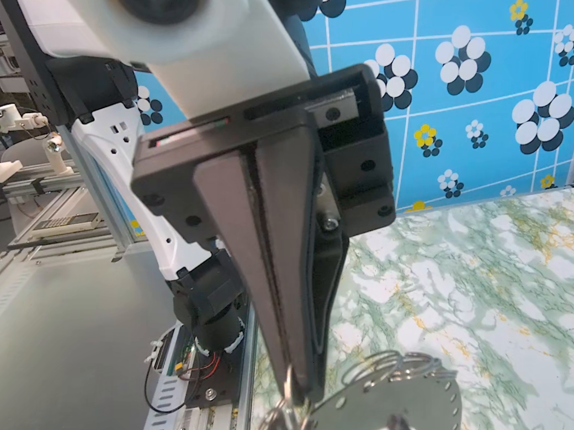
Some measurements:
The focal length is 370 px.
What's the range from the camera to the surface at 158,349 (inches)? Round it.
22
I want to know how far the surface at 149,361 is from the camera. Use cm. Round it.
55
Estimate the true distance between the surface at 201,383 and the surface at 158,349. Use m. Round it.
0.10
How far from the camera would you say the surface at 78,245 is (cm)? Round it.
85
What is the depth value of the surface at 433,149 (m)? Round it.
0.75
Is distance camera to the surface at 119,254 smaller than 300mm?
No.
